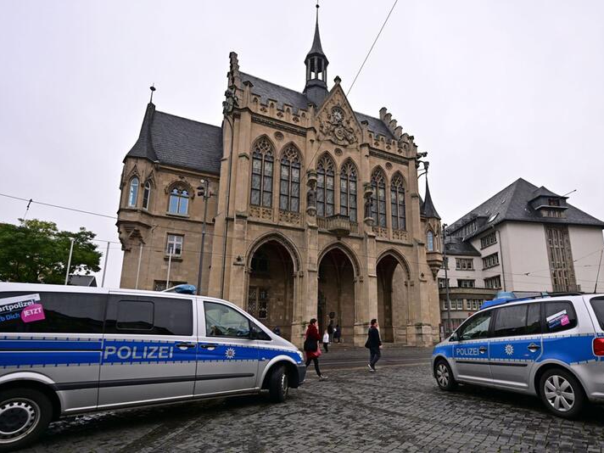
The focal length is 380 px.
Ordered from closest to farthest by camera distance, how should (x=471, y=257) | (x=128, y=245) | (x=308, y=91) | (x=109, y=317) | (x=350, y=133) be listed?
(x=109, y=317) < (x=128, y=245) < (x=350, y=133) < (x=308, y=91) < (x=471, y=257)

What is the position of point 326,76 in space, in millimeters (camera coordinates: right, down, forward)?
(2306, -13839, 34986)

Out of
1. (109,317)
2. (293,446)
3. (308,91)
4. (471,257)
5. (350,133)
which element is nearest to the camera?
(293,446)

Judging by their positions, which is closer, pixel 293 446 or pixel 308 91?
pixel 293 446

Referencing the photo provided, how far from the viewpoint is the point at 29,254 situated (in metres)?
27.2

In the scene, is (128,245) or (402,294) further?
(402,294)

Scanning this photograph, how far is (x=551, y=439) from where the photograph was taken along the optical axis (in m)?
4.21

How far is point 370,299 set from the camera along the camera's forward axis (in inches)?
1001

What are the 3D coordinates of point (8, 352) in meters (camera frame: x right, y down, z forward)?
(-3.38, 1.46, 4.71)

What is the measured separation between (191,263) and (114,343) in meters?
19.4

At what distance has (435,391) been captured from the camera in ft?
24.6

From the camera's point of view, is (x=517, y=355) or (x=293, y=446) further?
(x=517, y=355)

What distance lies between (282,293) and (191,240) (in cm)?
717

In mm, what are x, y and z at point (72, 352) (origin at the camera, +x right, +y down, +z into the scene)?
(-2888, 1595, 5080)

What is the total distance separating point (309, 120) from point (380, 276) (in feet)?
45.5

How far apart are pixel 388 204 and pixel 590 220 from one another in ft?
104

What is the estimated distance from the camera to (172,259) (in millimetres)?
23920

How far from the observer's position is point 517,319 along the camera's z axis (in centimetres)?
608

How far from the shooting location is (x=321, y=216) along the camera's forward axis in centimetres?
2639

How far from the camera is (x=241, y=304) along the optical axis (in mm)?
21215

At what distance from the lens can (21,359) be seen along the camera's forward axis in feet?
15.6

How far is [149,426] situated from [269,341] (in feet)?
7.19

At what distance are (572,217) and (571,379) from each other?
1898 inches
